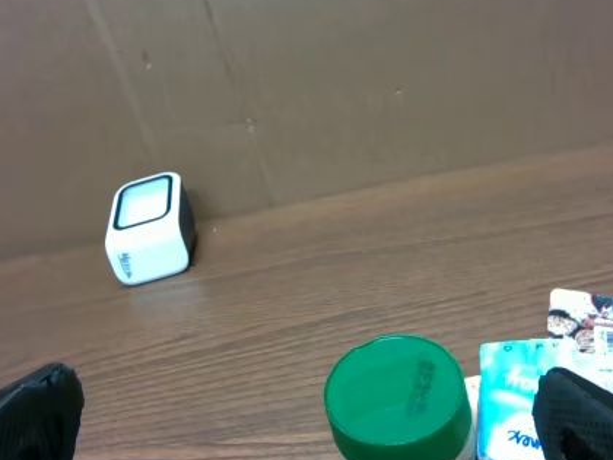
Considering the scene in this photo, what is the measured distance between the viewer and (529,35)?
0.519 metres

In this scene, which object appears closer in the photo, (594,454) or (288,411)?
(594,454)

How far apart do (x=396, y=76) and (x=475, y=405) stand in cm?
40.9

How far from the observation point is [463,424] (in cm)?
20.7

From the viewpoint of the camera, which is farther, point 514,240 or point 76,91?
point 76,91

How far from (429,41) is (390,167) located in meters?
0.160

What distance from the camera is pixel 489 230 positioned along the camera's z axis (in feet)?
1.521

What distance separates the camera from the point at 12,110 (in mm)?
648

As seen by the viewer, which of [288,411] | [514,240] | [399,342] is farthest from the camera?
[514,240]

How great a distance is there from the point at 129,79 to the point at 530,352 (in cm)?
55.7

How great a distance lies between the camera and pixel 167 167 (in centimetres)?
65.7

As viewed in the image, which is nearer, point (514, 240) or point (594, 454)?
point (594, 454)

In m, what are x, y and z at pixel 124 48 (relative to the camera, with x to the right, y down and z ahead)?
(-0.227, -0.226, 0.584)

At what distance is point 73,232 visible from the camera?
2.417 feet

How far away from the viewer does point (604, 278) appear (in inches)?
14.24

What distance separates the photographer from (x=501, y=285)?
1.271 feet

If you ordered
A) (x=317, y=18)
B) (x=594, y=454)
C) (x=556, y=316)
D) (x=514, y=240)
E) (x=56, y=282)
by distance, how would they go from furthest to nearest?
(x=56, y=282)
(x=317, y=18)
(x=514, y=240)
(x=556, y=316)
(x=594, y=454)

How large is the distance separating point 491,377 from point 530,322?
11.5cm

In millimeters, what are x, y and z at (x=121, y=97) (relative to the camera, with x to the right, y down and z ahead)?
(-242, -174, 616)

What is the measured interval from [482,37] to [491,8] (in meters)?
0.031

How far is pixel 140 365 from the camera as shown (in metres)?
0.426

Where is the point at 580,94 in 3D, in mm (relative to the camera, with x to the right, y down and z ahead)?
(320, -159, 541)

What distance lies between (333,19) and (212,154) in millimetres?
234
